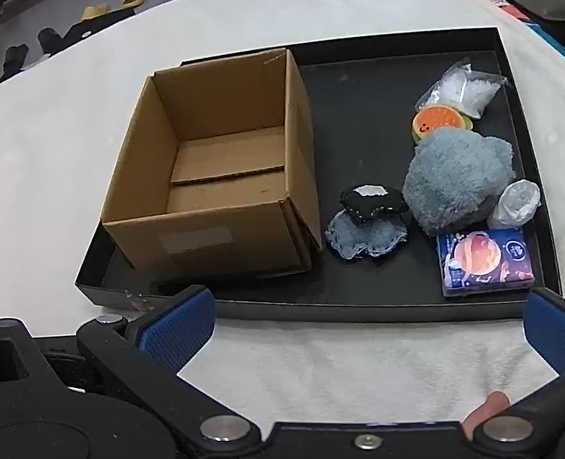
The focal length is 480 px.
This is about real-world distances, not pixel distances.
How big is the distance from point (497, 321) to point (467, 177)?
10.7 cm

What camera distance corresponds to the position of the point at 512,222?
33.0 centimetres

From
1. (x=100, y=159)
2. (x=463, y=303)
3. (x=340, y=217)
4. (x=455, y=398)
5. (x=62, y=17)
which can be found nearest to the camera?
(x=455, y=398)

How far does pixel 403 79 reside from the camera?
488 millimetres

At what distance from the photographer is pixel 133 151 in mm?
396

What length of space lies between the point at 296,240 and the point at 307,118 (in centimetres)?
14.2

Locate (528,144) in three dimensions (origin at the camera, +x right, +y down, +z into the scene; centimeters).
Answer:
(20.9, -7.0, 36.9)

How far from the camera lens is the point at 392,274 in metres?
0.365

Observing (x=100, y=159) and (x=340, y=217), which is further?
(x=100, y=159)

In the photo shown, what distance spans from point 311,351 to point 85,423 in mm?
300

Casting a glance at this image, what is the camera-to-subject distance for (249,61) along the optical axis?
1.384ft

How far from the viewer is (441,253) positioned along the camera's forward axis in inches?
13.51

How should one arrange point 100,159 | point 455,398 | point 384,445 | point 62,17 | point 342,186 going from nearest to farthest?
point 384,445, point 455,398, point 342,186, point 100,159, point 62,17

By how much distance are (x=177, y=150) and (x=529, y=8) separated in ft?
1.677

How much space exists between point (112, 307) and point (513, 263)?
1.096 feet

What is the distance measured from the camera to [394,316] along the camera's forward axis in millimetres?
330

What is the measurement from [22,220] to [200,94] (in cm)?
28.2

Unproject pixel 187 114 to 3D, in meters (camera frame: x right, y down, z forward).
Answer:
(-0.099, -0.114, 0.475)

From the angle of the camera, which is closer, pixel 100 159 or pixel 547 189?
pixel 547 189

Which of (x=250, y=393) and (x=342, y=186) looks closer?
(x=250, y=393)

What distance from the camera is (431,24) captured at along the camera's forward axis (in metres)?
0.548

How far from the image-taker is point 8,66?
72.37 inches

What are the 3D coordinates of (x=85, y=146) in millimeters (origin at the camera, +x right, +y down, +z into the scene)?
(-261, -101, 587)
